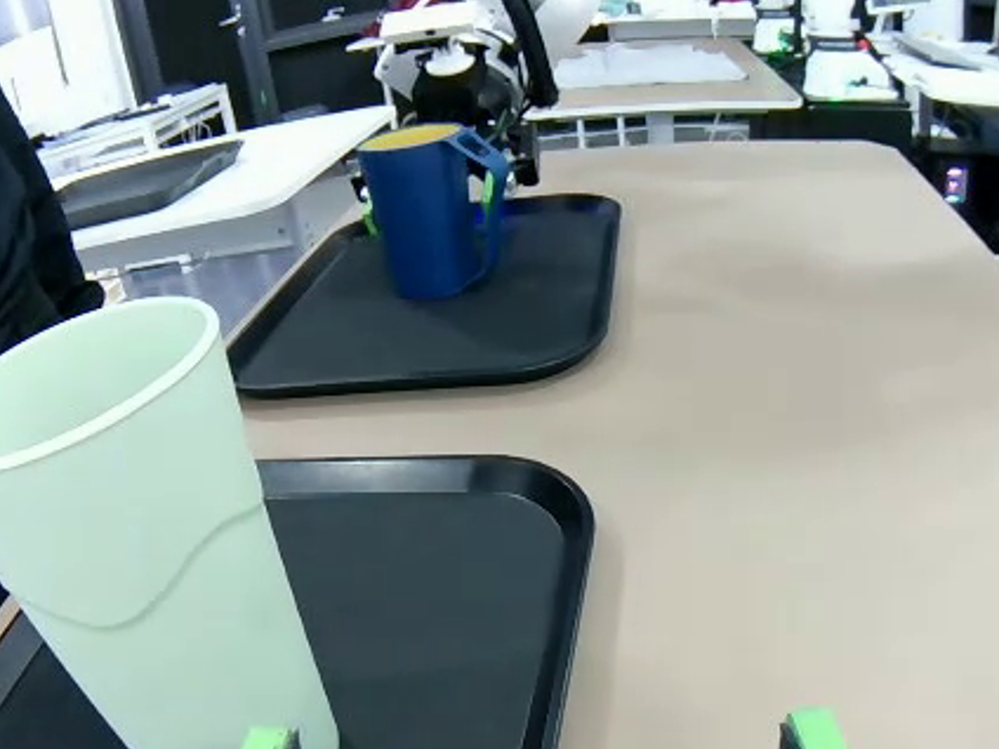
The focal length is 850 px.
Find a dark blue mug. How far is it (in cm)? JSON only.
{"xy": [418, 168], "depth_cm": 55.2}
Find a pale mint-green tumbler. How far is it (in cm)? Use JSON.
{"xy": [88, 458], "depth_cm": 16.5}
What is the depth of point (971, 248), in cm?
61.1
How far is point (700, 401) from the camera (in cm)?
45.6
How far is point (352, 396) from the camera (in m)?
0.504
